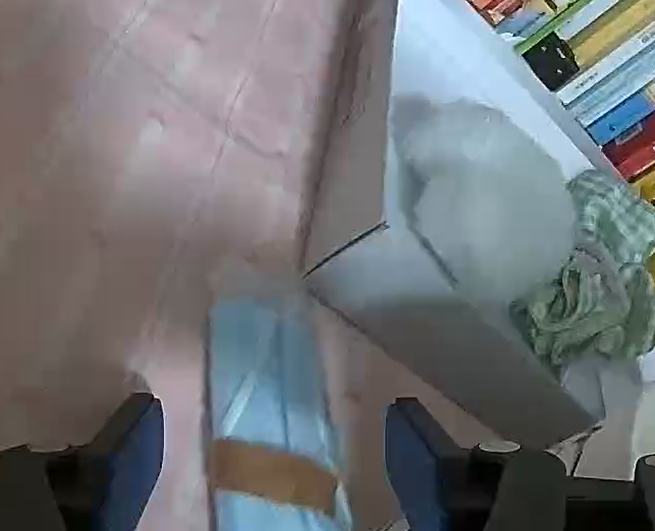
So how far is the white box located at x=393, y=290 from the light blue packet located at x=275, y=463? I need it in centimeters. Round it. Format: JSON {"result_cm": 7}
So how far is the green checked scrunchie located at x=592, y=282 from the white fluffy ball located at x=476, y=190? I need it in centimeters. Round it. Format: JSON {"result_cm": 7}
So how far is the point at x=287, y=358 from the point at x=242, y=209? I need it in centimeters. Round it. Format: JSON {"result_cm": 5}
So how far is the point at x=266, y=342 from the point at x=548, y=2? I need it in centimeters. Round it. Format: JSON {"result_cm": 44}
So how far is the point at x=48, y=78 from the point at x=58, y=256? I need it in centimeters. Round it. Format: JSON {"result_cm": 5}
